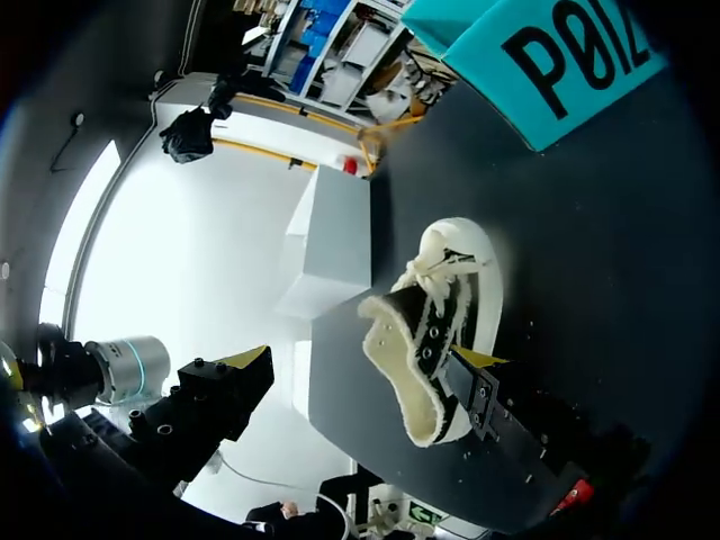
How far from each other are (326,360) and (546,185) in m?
0.62

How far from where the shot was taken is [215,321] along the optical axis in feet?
4.38

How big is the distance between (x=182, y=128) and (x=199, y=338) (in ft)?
4.45

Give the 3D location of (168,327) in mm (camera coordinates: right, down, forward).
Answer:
(-1288, 403, 1155)

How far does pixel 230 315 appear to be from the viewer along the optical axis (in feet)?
4.57

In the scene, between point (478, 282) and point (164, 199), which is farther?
point (164, 199)

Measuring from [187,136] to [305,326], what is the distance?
4.982 ft

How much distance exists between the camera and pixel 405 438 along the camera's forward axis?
28.0 centimetres

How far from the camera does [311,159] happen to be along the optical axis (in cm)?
215.3

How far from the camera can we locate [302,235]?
81.8 centimetres

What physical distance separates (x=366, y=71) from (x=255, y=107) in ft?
3.44

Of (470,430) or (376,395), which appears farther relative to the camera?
(376,395)

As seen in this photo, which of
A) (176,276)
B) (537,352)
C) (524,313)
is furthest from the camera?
(176,276)

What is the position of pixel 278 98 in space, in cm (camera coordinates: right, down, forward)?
(-71.1, -144.6, 156.4)

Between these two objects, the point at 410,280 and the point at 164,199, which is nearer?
the point at 410,280

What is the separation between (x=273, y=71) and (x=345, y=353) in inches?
105.04

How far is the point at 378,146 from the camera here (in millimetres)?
2078

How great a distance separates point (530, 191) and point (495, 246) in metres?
0.08

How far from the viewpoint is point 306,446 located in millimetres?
1322

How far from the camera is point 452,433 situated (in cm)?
18.7

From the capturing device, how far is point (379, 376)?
0.38 meters

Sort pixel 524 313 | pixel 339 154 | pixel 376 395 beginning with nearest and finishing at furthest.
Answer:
pixel 524 313 → pixel 376 395 → pixel 339 154

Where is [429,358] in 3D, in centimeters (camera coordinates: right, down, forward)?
(5.6, 7.6, 18.3)
